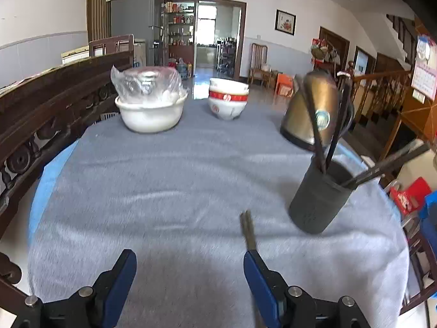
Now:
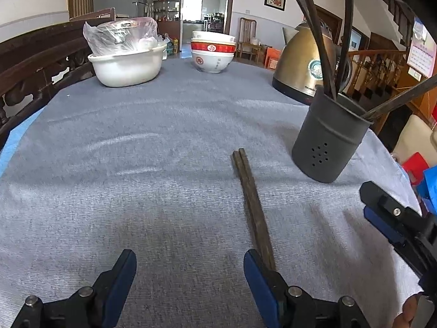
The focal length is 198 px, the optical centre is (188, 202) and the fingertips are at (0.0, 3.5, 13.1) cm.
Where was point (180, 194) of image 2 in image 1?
[201, 248]
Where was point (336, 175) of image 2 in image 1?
[323, 228]
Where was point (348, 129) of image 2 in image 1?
[333, 197]
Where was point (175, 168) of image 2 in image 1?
[197, 226]
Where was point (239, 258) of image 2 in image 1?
[241, 293]
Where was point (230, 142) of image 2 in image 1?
[240, 202]
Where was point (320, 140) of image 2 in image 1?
[310, 204]
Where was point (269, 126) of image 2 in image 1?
[273, 184]
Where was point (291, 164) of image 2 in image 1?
[287, 220]
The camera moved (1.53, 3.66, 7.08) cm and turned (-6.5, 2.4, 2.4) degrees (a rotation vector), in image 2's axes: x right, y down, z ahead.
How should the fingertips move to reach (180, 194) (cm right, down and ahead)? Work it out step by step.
In image 1: (201, 248)
Lens distortion: small
Corrected for the turn = (201, 248) rotated by (6.5, -2.4, -2.4) degrees = (194, 224)
Parallax in y = 224 − 194 = 30 px
Pixels from centre = 224 − 202 = 22 px
Depth = (focal length × move down − pixels from centre × move ahead) ÷ parallax = (198 × 3.66 − 22 × 7.08) ÷ 30 = (724.68 − 155.76) ÷ 30 = 568.92 ÷ 30 = 19.0 cm
Right of the camera = (x − centre x) × depth ÷ focal length = (180 − 188) × 19.0 ÷ 198 = -0.8 cm
Down from the camera = (y − centre y) × depth ÷ focal length = (194 − 202) × 19.0 ÷ 198 = -0.8 cm
Offset = (right, down, depth) − fingertips = (-0.8, -0.8, 19.0) − (0.0, 3.5, 13.1) = (-0.8, -4.3, 5.9) cm
Would the fingertips close on that exact spot? no
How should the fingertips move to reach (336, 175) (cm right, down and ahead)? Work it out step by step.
In image 1: (323, 228)
Lens distortion: too large to triangulate
Estimated depth ≈ 19.3 cm
Right of the camera ≈ 18.5 cm
Down from the camera ≈ -3.3 cm
Offset = (right, down, depth) − fingertips = (18.5, -3.3, 19.3) − (0.0, 3.5, 13.1) = (18.5, -6.8, 6.2) cm
Would the fingertips close on that exact spot? no
